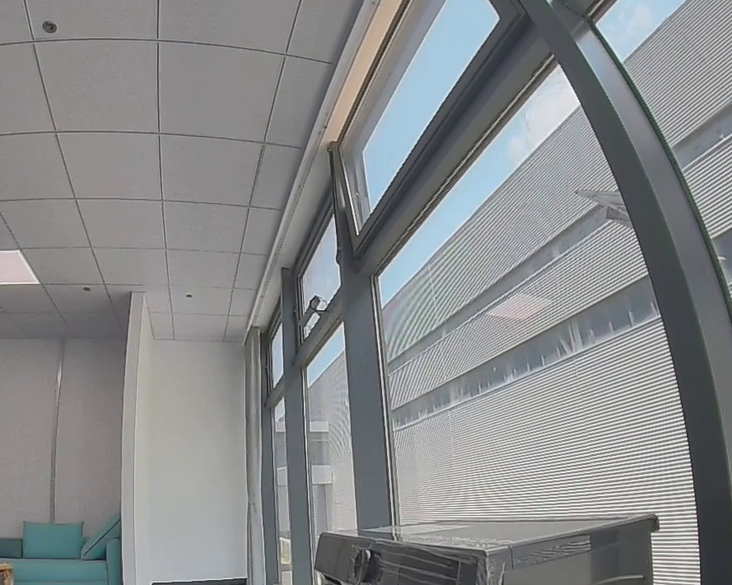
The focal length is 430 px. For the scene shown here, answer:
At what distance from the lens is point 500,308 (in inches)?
51.50

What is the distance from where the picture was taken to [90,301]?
4240 mm

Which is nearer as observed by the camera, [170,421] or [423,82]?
[423,82]

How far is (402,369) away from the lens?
1867 mm

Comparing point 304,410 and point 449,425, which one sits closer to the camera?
point 449,425

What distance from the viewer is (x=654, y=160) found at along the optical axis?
0.781 m

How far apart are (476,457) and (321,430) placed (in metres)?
2.008

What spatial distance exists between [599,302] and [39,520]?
5906 mm

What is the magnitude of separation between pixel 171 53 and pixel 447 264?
69.70 inches

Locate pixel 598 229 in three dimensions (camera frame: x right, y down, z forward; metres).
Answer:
(0.550, -0.172, 0.993)

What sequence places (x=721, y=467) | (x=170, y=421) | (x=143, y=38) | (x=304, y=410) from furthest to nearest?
1. (x=170, y=421)
2. (x=304, y=410)
3. (x=143, y=38)
4. (x=721, y=467)

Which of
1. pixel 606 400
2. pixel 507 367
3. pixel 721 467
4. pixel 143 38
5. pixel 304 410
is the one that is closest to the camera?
pixel 721 467

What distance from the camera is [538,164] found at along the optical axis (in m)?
1.236

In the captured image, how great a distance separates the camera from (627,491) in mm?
737

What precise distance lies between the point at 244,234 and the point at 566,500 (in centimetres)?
323.9

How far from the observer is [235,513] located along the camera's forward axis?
183.85 inches

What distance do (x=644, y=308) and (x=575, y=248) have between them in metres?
0.272

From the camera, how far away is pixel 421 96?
1942mm

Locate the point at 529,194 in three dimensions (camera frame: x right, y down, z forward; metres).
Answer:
(0.475, -0.301, 1.263)

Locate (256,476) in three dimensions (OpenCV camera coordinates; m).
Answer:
(-1.337, 2.216, 4.779)

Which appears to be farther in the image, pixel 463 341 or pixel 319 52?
pixel 319 52

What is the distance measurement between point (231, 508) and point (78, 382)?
2.622 meters

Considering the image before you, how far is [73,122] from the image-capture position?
7.472 feet
